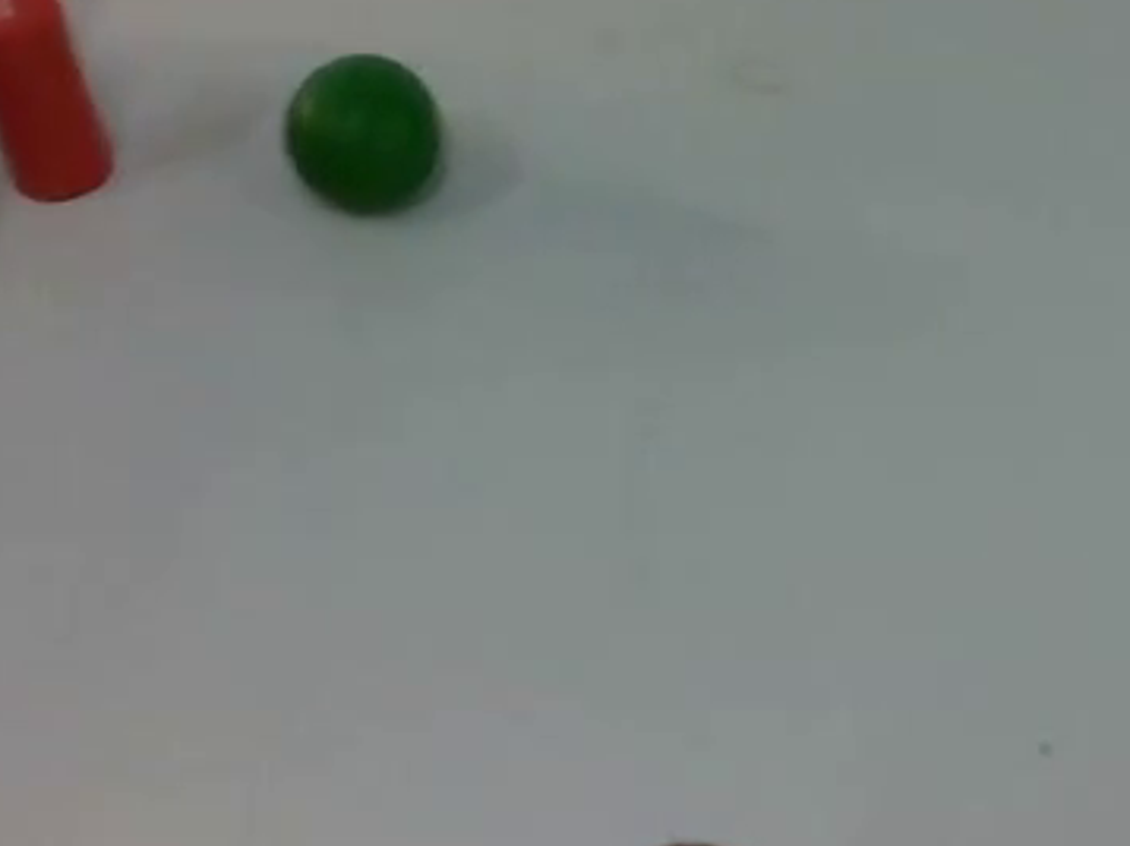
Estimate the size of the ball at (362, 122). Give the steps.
Physical size ≈ 4.5 cm
Edge pixels: (362, 55), (362, 213)
Apparent size = 213 - 55 = 158 px
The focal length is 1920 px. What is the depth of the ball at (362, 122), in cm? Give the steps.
Distance from the camera = focal length × physical size / apparent size = 1920 × 4.5 / 158 = 54.7 cm
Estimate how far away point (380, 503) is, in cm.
50.2
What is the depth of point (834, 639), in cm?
47.3
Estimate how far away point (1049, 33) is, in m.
0.627
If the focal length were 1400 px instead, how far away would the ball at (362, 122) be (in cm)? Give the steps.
Distance from the camera = focal length × physical size / apparent size = 1400 × 4.5 / 158 = 39.9 cm
